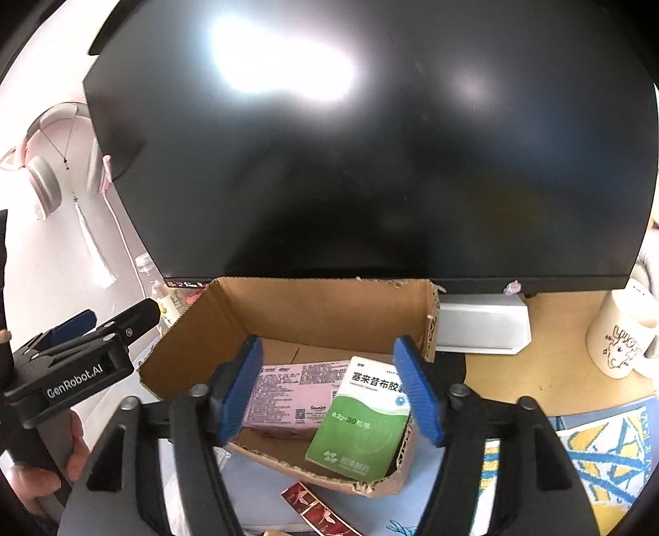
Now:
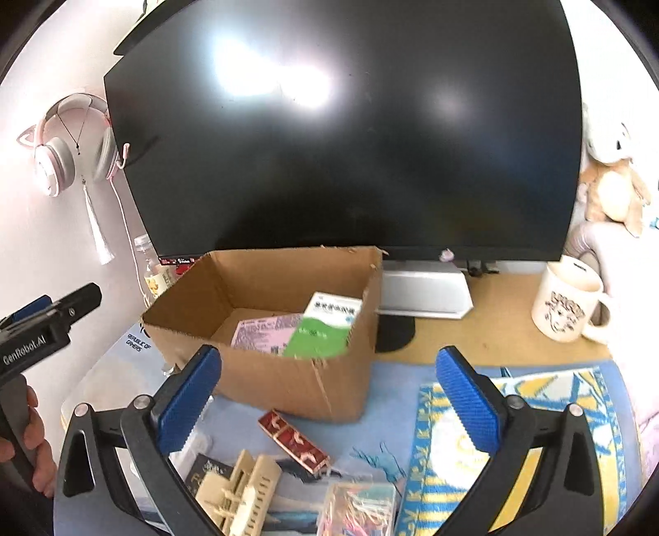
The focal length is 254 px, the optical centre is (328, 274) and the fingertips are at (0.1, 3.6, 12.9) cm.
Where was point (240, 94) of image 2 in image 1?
[237, 83]
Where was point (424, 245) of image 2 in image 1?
[481, 277]
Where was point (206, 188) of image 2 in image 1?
[206, 202]
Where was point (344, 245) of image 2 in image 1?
[386, 278]
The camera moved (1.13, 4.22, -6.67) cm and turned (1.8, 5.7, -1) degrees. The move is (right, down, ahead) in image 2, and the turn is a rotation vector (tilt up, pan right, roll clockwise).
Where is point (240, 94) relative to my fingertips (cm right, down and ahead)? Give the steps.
In image 1: (237, 83)
Lens distortion: too large to triangulate
Depth ≈ 20.2 cm
Right of the camera ≈ -9.1 cm
Down from the camera ≈ -18.5 cm
Offset = (right, down, depth) − fingertips = (-9.1, -18.5, 20.2) − (0.1, 3.6, 12.9) = (-9.2, -22.1, 7.3) cm
Between the fingers? no
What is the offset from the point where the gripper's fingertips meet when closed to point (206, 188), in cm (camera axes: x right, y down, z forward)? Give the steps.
In image 1: (206, 202)
Lens distortion: too large to triangulate
Depth ≈ 27.7 cm
Right of the camera ≈ -15.2 cm
Down from the camera ≈ -10.6 cm
Offset = (right, down, depth) − fingertips = (-15.2, -10.6, 27.7) − (0.1, 3.6, 12.9) = (-15.3, -14.2, 14.8) cm
Between the fingers? no
